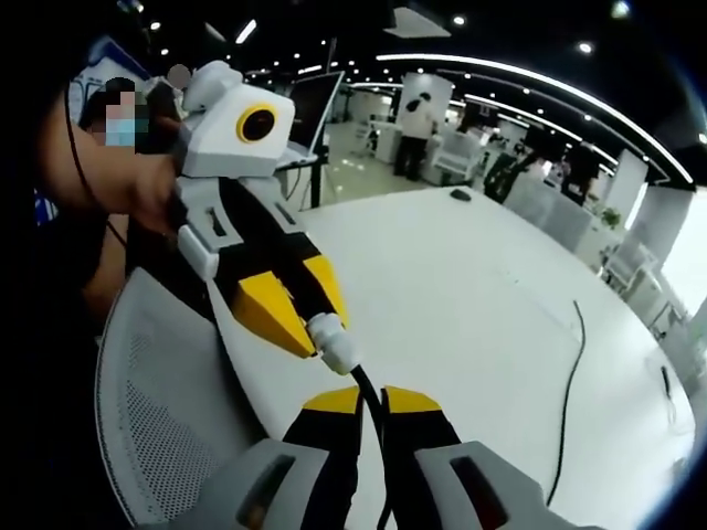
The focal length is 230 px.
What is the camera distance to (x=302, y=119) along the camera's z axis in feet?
1.764

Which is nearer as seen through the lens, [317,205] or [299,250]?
[299,250]

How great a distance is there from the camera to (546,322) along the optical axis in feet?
1.331

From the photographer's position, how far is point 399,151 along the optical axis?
328.3cm

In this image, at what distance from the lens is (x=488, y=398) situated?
27.4cm

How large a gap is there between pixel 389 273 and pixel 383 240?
0.121 metres

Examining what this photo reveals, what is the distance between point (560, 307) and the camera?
45.3cm

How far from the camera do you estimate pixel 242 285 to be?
9.7 cm

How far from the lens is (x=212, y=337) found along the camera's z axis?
0.956 ft

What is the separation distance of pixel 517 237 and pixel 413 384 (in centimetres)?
71.4

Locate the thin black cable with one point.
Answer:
(371, 399)

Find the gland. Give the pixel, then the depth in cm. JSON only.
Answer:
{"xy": [331, 341], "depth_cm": 10.4}

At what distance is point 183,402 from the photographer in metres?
0.165

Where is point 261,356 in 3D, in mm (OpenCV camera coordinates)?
(-143, 114, 289)

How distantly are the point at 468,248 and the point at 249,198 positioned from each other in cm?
57.8

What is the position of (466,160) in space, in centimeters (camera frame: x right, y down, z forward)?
(123.7, -136.3, 237.8)

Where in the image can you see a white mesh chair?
(167,420)

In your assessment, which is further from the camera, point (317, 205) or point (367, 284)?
point (317, 205)

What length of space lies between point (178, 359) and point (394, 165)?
3819mm

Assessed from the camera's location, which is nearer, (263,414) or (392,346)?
(263,414)
